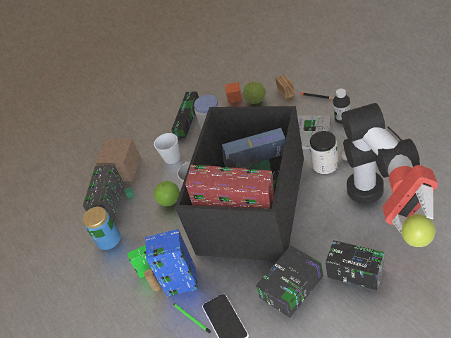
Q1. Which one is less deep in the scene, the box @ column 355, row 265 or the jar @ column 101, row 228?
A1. Between the jar @ column 101, row 228 and the box @ column 355, row 265, the nearer to the camera turns out to be the box.

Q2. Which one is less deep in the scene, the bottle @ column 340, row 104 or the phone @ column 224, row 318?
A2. Between the phone @ column 224, row 318 and the bottle @ column 340, row 104, the nearer to the camera turns out to be the phone.

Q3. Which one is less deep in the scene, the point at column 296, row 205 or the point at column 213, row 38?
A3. Between the point at column 213, row 38 and the point at column 296, row 205, the nearer to the camera turns out to be the point at column 296, row 205.

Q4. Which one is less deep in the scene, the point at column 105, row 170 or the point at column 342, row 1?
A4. Between the point at column 342, row 1 and the point at column 105, row 170, the nearer to the camera turns out to be the point at column 105, row 170.

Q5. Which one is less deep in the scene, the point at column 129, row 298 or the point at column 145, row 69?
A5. Between the point at column 145, row 69 and the point at column 129, row 298, the nearer to the camera turns out to be the point at column 129, row 298.

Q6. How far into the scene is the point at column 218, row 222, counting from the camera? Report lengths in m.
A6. Along the camera's viewing axis, the point at column 218, row 222 is 1.42 m out.

